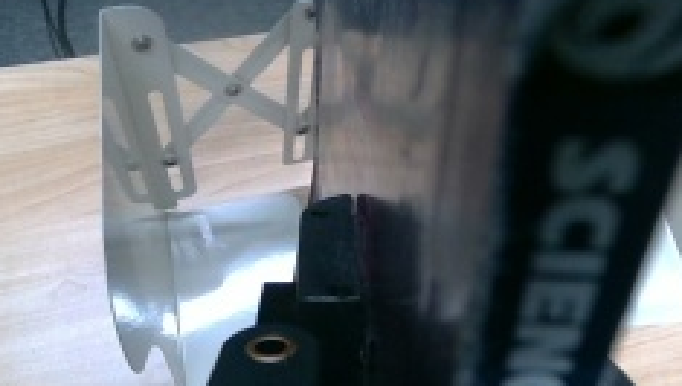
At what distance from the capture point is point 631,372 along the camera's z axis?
375mm

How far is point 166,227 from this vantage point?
38.9 centimetres

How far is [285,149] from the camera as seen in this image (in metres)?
0.381

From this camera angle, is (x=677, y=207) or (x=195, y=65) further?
(x=677, y=207)

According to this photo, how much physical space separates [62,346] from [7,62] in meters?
1.046

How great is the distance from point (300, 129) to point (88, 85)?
17.1 centimetres

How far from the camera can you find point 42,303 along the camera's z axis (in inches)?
14.19

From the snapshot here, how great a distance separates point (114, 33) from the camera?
10.31 inches

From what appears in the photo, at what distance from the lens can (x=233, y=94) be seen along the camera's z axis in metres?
0.326

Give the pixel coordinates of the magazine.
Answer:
[509, 155]

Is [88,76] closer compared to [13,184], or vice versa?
[13,184]

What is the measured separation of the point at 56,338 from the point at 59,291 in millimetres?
28

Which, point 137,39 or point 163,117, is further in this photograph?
point 163,117

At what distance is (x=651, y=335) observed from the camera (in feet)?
1.274

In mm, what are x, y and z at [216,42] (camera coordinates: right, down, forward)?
(-93, -112, 467)

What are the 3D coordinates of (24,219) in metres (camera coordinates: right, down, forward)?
(-0.198, 0.016, 0.385)

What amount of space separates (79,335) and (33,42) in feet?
3.501

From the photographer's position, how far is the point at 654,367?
1.241ft
